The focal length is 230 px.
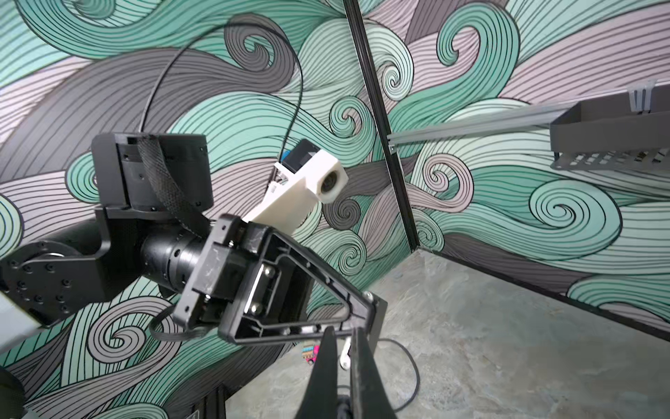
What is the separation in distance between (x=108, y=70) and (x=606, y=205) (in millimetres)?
967

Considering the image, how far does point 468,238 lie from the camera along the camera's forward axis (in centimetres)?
68.5

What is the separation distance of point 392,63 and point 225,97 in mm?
453

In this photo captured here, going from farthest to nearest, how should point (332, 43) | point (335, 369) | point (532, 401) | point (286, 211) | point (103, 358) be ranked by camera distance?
point (332, 43) > point (103, 358) > point (532, 401) > point (286, 211) > point (335, 369)

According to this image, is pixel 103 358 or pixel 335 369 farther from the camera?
pixel 103 358

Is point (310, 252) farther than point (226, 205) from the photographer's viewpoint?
No

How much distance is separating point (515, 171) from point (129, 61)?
0.838m

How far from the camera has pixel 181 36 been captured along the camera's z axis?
0.509 meters

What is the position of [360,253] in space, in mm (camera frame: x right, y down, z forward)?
(67, 147, 800)

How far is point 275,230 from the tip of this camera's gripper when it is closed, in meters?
0.083

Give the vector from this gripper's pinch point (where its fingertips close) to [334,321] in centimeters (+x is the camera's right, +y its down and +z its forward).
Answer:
(-0.4, 1.1, 4.2)

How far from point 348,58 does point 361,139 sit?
222mm

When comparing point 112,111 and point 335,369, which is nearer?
point 335,369

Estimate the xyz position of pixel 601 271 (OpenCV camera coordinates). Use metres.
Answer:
(0.513, 0.118, 0.462)

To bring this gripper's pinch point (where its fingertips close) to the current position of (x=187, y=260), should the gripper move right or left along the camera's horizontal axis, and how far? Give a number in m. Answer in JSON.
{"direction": "left", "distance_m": 0.113}

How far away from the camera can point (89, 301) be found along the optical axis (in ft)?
0.564

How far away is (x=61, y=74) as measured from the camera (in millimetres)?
432

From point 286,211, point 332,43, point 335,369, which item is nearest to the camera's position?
point 335,369

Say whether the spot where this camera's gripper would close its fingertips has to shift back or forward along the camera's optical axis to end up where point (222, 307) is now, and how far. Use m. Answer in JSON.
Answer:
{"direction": "forward", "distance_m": 0.047}

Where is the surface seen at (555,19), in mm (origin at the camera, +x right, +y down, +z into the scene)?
(346, -283, 379)

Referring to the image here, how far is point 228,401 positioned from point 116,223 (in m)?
0.599

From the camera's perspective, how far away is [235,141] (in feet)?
1.905

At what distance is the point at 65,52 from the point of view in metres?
0.431

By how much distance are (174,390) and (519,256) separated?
898mm

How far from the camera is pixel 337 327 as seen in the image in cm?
13.6

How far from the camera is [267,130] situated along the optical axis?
2.016ft

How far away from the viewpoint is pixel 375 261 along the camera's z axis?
834 mm
